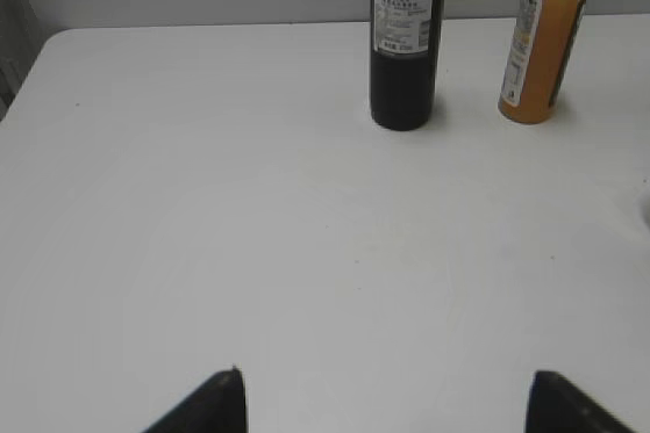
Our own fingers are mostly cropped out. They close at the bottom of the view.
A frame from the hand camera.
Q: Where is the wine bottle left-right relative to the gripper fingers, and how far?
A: right: 0.020 m
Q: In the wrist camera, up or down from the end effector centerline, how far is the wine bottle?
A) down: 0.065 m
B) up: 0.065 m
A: B)
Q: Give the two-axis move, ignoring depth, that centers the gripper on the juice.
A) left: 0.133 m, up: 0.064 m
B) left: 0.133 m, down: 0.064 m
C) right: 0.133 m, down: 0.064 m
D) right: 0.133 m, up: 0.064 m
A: D)
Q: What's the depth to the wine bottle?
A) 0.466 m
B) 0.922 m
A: A)
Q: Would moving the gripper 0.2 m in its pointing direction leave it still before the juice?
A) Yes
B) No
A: A)
